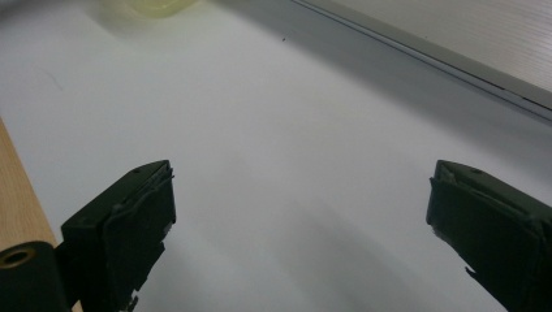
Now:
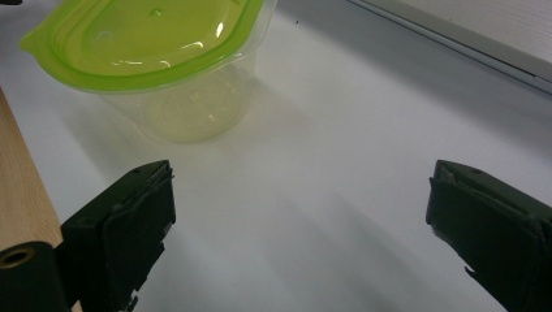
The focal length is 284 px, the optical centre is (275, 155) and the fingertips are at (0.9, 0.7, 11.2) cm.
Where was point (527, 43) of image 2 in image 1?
[497, 60]
